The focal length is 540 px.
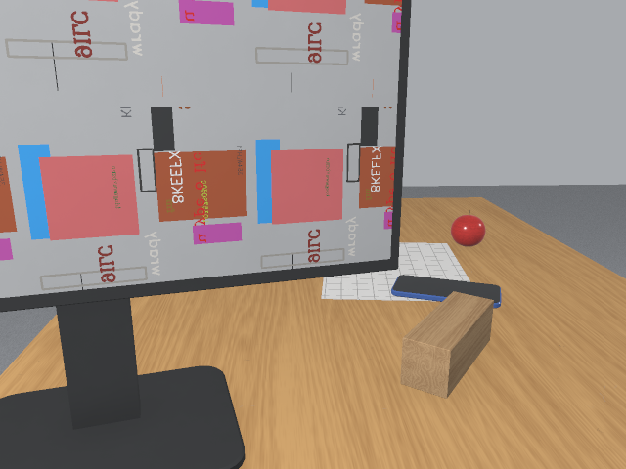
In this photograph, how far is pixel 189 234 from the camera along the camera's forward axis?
45.0cm

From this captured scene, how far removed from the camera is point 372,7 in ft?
1.452

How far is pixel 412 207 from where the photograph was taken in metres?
1.336

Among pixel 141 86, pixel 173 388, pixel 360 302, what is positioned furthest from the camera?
pixel 360 302

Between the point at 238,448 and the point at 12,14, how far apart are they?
1.197 feet

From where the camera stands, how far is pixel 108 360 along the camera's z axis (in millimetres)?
469

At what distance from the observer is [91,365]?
0.466 meters

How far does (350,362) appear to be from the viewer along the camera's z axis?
1.985ft

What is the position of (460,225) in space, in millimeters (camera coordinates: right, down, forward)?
(276, -17, 999)

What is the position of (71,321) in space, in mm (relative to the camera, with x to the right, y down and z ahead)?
(-198, 72, 452)

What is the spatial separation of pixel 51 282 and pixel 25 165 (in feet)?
0.303

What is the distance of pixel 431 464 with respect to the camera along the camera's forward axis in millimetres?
442

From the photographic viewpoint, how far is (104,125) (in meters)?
0.410

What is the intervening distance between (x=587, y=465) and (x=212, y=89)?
433 mm

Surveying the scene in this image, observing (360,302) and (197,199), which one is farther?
(360,302)

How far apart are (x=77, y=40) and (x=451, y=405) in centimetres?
44.9

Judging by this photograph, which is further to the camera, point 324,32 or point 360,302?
point 360,302

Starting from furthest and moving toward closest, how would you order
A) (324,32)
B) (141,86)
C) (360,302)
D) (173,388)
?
1. (360,302)
2. (173,388)
3. (324,32)
4. (141,86)

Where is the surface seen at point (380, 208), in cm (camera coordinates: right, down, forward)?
(6.2, -2.4, 49.4)

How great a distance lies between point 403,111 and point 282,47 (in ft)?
0.397

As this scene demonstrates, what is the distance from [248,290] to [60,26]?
1.608 ft

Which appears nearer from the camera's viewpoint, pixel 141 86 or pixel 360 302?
pixel 141 86

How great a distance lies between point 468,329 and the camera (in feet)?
1.842
